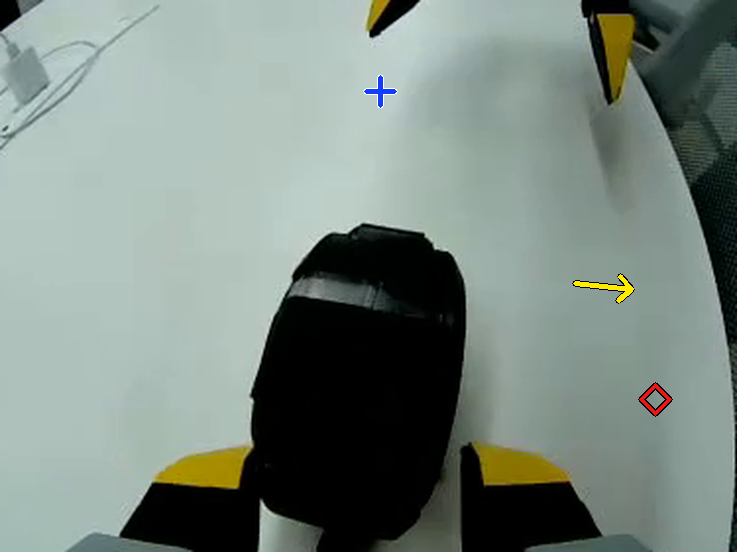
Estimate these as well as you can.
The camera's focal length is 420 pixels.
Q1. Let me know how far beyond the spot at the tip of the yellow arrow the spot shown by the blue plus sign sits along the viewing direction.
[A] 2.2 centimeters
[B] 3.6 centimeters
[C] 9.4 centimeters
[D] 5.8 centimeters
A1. C

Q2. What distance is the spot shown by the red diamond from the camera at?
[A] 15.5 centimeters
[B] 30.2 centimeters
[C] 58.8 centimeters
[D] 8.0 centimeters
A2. A

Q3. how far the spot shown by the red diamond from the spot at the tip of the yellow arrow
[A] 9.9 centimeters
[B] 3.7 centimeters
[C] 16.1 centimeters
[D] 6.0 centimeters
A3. D

